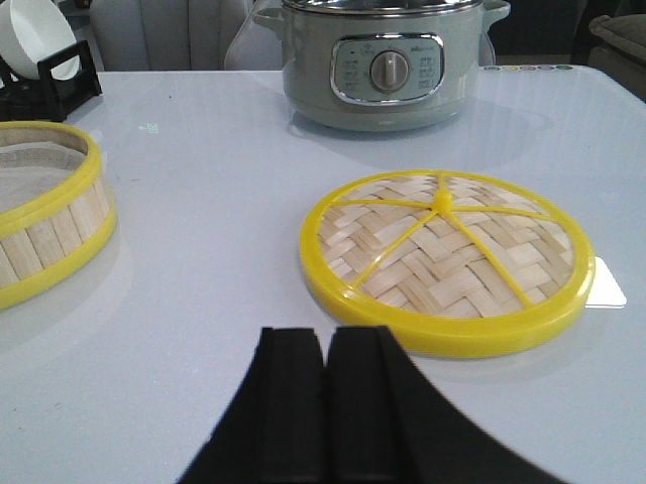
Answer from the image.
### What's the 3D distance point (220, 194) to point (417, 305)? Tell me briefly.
The real-world distance between point (220, 194) and point (417, 305) is approximately 0.254 m.

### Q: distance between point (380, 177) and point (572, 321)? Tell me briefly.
As the crow flies, point (380, 177) to point (572, 321) is 0.209 m.

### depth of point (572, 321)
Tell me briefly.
The depth of point (572, 321) is 0.322 m.

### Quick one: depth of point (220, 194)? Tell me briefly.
Point (220, 194) is at a depth of 0.495 m.

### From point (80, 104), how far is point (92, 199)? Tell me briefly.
The distance of point (80, 104) from point (92, 199) is about 0.382 m.

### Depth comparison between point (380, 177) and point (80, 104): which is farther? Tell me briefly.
Between point (380, 177) and point (80, 104), the greater distance from the camera belongs to point (80, 104).

